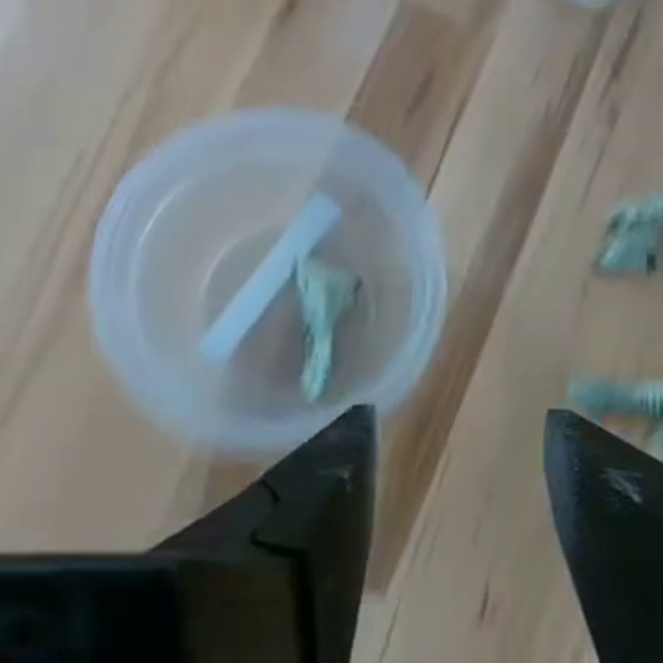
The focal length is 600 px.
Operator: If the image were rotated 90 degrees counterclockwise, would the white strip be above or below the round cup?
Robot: above
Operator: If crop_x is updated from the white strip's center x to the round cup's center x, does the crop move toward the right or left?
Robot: left
